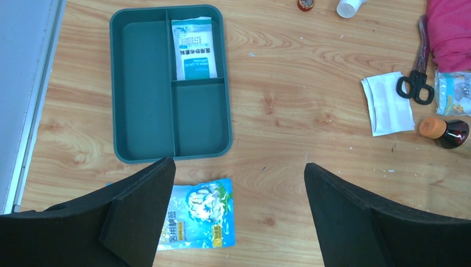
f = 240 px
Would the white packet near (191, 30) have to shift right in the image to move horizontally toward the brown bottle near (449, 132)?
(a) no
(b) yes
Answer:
b
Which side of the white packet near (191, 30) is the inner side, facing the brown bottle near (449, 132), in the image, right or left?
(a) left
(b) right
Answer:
b
